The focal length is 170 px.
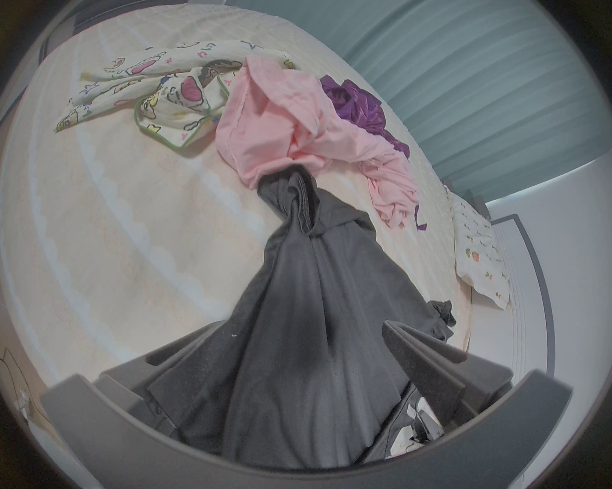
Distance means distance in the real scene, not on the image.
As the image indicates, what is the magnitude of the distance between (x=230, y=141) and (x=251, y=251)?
0.338 feet

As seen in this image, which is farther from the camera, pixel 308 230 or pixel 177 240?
pixel 308 230

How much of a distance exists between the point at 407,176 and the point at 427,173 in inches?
23.86

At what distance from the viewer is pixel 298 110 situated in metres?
0.132

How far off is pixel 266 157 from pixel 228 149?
0.037m

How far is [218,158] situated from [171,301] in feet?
0.446

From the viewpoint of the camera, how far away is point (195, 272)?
0.374 feet

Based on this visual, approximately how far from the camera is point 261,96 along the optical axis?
0.432ft

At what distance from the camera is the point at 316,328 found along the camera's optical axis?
0.441 ft

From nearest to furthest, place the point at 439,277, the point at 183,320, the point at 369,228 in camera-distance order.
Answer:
the point at 183,320
the point at 369,228
the point at 439,277

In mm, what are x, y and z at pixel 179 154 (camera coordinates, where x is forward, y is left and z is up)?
(122, 119, 86)

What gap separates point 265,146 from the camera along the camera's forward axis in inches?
5.34

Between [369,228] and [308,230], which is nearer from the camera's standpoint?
[308,230]

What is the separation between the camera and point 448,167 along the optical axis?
1.009 metres

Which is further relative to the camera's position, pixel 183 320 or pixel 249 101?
pixel 249 101

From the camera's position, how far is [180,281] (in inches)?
4.17

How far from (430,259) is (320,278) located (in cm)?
38.7

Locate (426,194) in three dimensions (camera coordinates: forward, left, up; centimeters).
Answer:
(51.4, -45.0, 18.7)

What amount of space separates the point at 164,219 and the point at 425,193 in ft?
2.285

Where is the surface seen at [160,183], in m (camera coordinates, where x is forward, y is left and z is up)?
(0.109, 0.125, 0.053)

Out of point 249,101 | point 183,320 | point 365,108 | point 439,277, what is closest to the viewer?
point 183,320

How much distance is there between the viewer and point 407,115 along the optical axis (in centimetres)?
92.0

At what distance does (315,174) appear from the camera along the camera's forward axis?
20.4 centimetres
